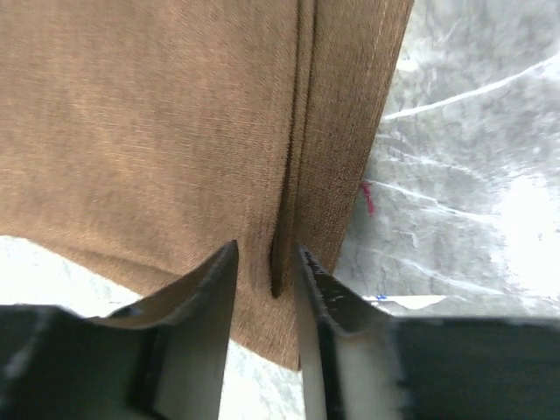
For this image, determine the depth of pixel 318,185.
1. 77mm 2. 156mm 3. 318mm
2
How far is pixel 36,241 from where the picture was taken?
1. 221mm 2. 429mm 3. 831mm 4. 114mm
1
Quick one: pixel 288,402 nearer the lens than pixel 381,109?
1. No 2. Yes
1
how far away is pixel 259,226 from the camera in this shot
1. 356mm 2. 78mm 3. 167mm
3
